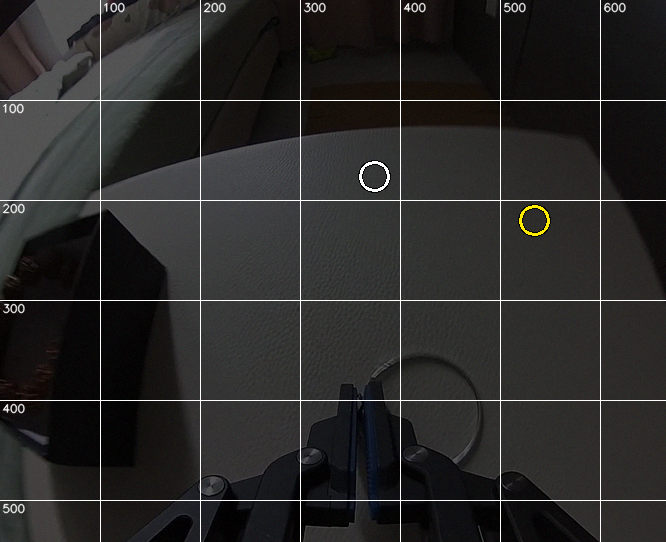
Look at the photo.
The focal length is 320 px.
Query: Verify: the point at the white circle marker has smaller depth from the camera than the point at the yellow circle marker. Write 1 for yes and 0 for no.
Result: 0
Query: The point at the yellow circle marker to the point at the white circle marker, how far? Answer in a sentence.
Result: It comes to 3.7in.
